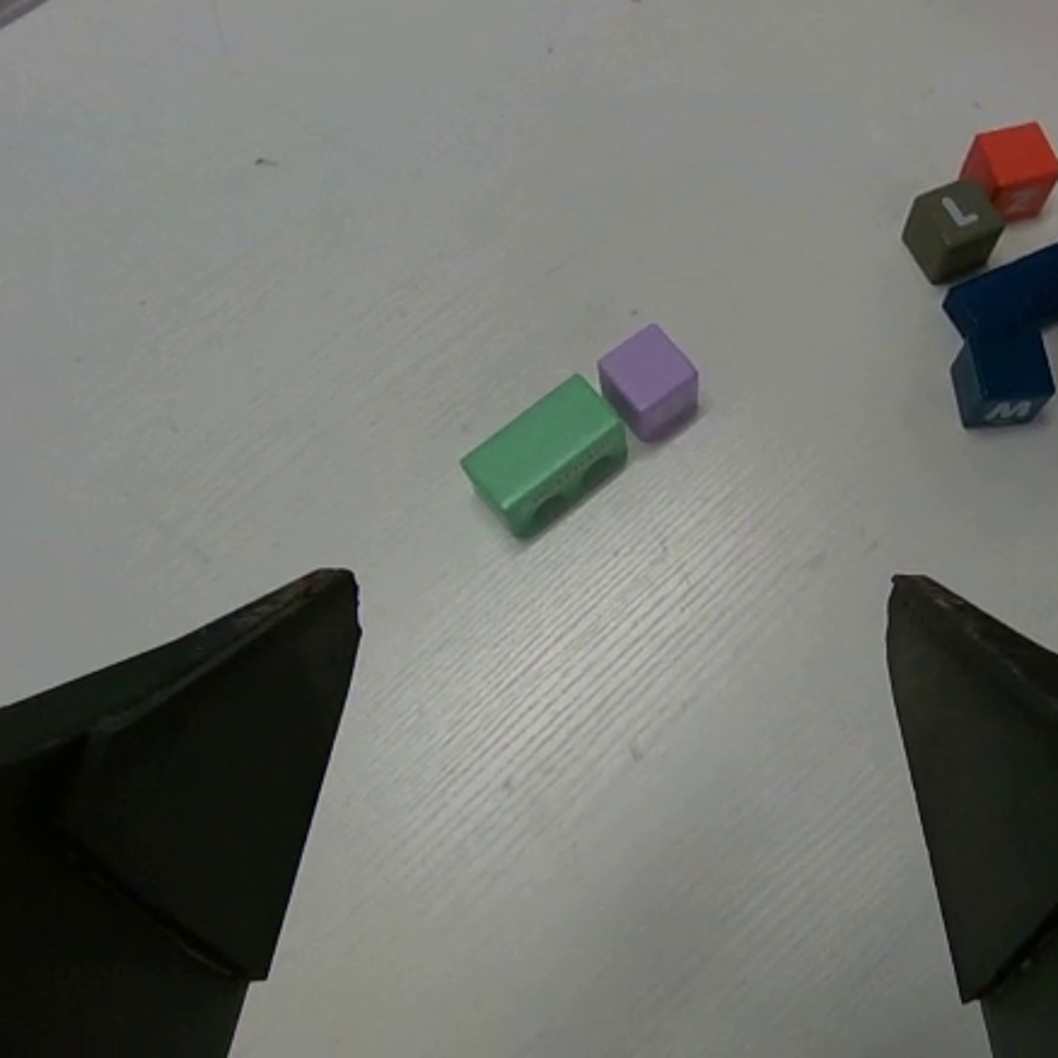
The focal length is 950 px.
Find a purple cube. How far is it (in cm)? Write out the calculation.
Position in the image: (650, 382)
Opposite edges: (620, 345), (683, 422)
Span in the image = sqrt((683 - 620)^2 + (422 - 345)^2) = 99 px
Physical span: about 4.2 cm
Depth = focal length * physical span / span in the image = 950 * 4.2 / 99 = 40.3 cm
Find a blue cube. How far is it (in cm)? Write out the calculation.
Position in the image: (1003, 382)
Opposite edges: (956, 387), (1048, 369)
Span in the image = sqrt((1048 - 956)^2 + (387 - 369)^2) = 94 px
Physical span: about 3.6 cm
Depth = focal length * physical span / span in the image = 950 * 3.6 / 94 = 36.4 cm
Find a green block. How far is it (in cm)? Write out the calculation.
Position in the image: (559, 452)
Opposite edges: (489, 503), (612, 409)
Span in the image = sqrt((612 - 489)^2 + (503 - 409)^2) = 155 px
Physical span: about 6.0 cm
Depth = focal length * physical span / span in the image = 950 * 6.0 / 155 = 36.8 cm
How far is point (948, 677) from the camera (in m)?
0.117
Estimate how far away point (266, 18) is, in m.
0.485
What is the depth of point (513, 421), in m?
0.402
